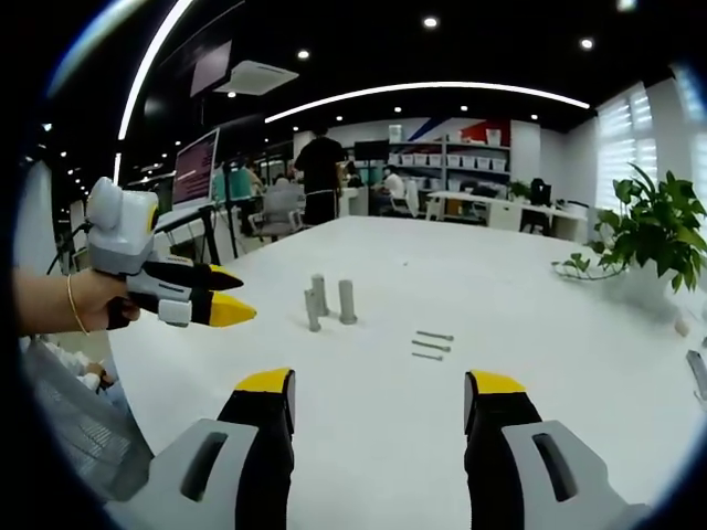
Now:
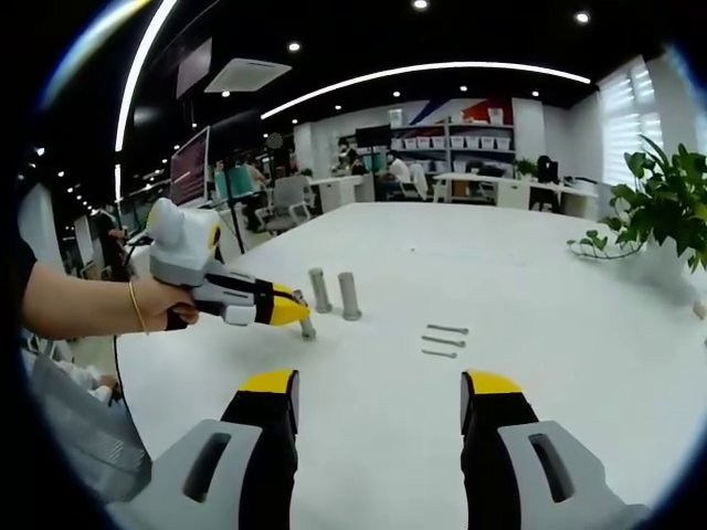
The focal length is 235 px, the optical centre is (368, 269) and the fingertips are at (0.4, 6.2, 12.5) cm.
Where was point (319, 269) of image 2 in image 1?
[321, 276]
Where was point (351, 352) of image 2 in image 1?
[347, 354]
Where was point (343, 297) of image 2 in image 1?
[341, 302]
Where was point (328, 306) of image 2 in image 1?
[326, 310]
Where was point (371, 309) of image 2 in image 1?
[366, 315]
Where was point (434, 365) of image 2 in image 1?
[423, 368]
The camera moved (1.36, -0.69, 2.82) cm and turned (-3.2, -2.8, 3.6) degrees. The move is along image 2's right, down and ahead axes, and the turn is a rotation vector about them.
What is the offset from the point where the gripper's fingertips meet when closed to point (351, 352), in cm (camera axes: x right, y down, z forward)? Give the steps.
Match in image 1: (347, 354)
Lens distortion: too large to triangulate
Depth ≈ 25.5 cm
Right of the camera ≈ -1.9 cm
Down from the camera ≈ 9.5 cm
Offset = (right, down, depth) − fingertips = (-1.9, 9.5, 25.5) − (0.4, 6.2, 12.5) = (-2.3, 3.3, 13.0) cm
Is that point where the fingertips would close? no
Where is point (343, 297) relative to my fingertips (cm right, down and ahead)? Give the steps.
Match in image 1: (341, 302)
Lens distortion: too large to triangulate
Depth ≈ 30.2 cm
Right of the camera = (x − centre x) × depth / focal length = (343 − 368) × 30.2 / 235 = -3.2 cm
Down from the camera = (y − centre y) × depth / focal length = (297 − 269) × 30.2 / 235 = 3.6 cm
Offset = (right, down, depth) − fingertips = (-3.2, 3.6, 30.2) − (0.4, 6.2, 12.5) = (-3.6, -2.6, 17.7) cm
Is that point where the fingertips would close? no
